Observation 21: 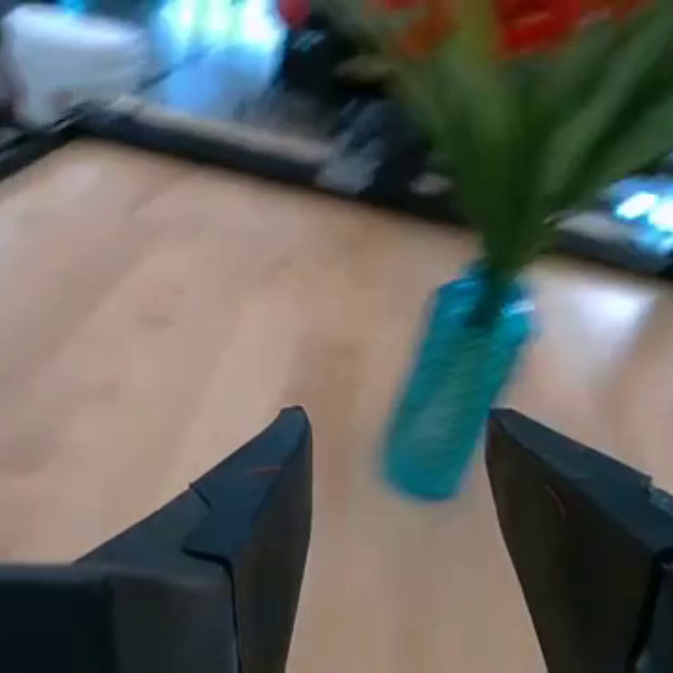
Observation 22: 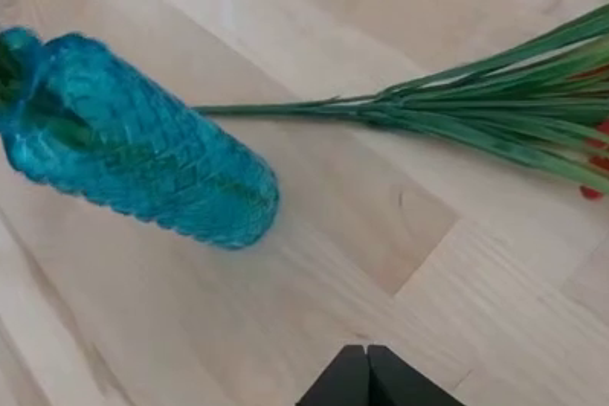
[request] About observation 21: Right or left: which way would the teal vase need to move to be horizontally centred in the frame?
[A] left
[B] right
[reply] A
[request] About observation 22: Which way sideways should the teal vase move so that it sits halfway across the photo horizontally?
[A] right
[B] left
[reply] A
